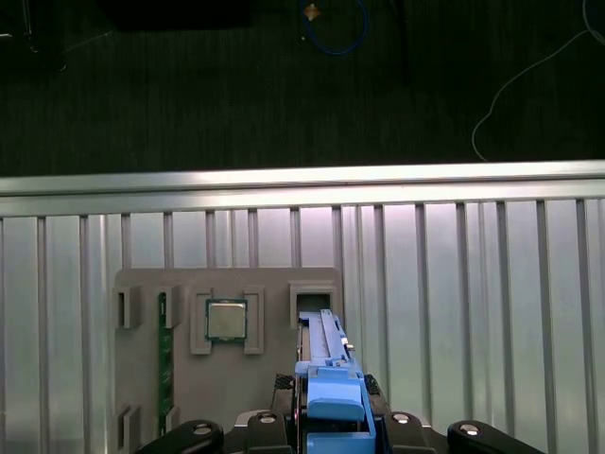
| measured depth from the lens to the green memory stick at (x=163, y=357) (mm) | 318 |
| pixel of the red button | red button not found |
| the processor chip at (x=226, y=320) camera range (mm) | 328 |
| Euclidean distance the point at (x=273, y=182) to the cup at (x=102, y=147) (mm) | not visible |
